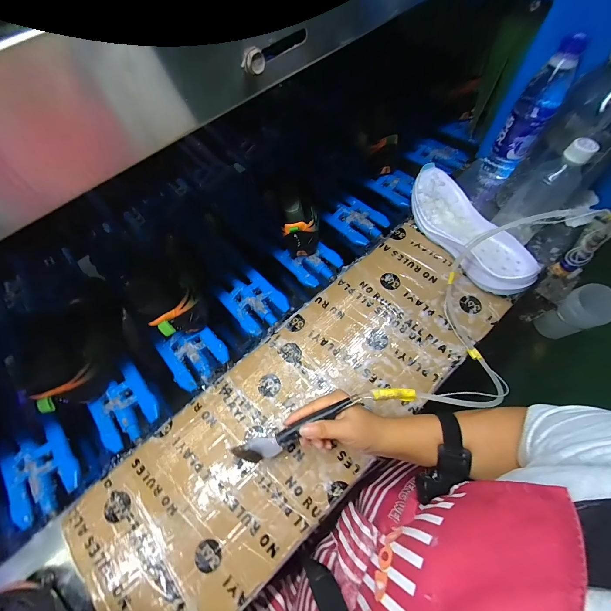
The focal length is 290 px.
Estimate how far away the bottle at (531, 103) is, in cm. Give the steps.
Endpoints: (584, 34), (483, 185)
Real size ≈ 31.6 cm
Apparent size = √((584 − 483)² + (185 − 34)²) = 182 px
Distance = focal length × real size / apparent size = 290 × 31.6 / 182 = 50.4 cm
